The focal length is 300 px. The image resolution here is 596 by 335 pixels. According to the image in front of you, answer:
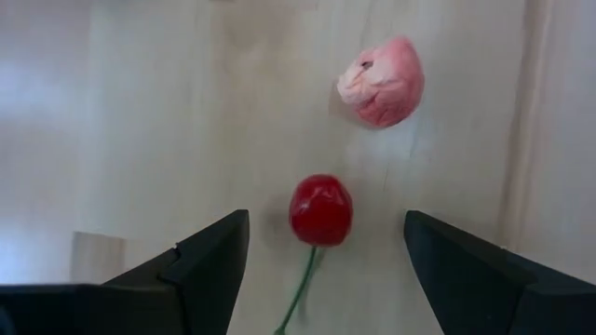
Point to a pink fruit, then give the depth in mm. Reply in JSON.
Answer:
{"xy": [383, 81], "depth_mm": 91}

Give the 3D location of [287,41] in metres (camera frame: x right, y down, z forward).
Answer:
(-0.005, -0.048, 0.112)

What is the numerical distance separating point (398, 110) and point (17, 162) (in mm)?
150

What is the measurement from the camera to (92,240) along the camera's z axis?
122 mm

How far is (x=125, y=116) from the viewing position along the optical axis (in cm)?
11.8

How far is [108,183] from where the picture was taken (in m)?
0.120

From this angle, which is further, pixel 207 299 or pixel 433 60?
pixel 433 60

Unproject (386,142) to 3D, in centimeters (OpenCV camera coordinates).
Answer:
(3.2, -1.0, 11.2)

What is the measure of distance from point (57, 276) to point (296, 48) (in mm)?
134

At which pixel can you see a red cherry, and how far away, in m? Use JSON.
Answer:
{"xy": [321, 209], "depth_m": 0.097}

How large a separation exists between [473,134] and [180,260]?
105 mm

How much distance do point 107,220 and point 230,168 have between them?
55mm

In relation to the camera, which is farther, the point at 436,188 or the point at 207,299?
the point at 436,188

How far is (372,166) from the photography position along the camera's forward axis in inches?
4.42

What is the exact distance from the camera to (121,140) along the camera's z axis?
0.119 metres

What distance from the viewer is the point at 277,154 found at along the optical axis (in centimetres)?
11.5

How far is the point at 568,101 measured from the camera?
0.106 meters

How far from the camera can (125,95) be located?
0.117 meters
